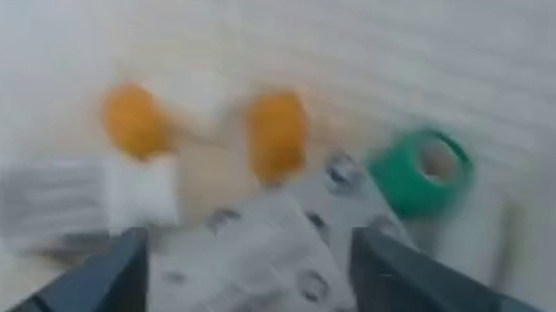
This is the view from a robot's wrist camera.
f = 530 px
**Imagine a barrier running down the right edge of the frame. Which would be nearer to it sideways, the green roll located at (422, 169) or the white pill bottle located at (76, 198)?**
The green roll.

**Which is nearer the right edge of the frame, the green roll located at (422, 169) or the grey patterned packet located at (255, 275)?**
The green roll.

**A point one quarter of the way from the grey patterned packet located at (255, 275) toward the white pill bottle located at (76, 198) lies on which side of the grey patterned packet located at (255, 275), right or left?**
Left.

